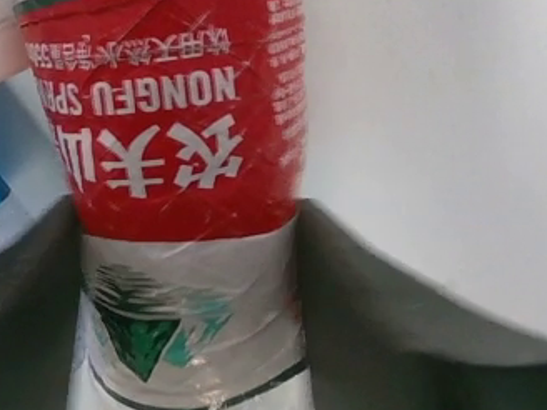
### camera to the red-labelled Nongfu bottle at [164, 95] distance pls
approximately 4.5 in

### I'm checking: pixel [527, 299] further than 3.7 in from the camera? Yes or no?
yes

